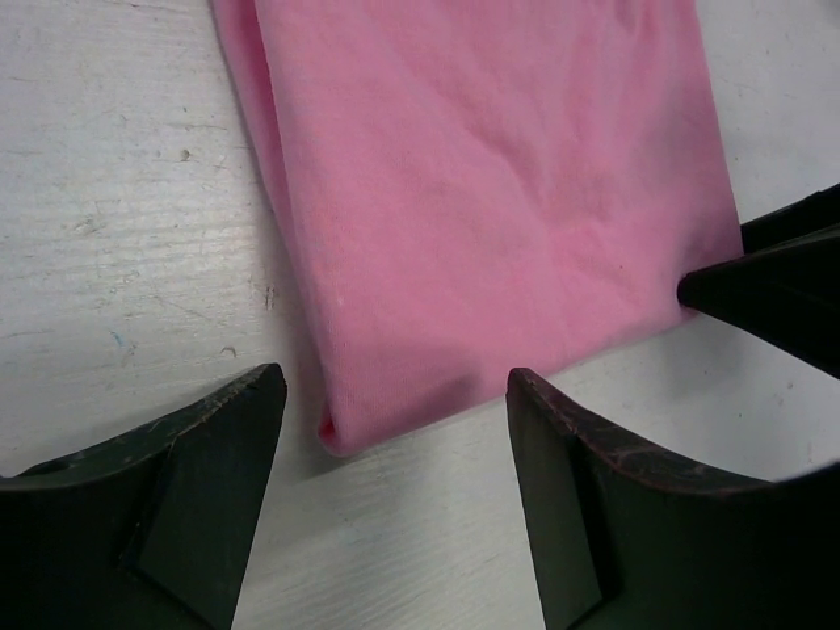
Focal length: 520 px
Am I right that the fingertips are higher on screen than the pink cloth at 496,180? no
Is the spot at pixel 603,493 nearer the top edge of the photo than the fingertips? no
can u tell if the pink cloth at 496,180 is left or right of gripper right
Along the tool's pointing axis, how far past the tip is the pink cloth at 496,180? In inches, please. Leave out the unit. 2.6
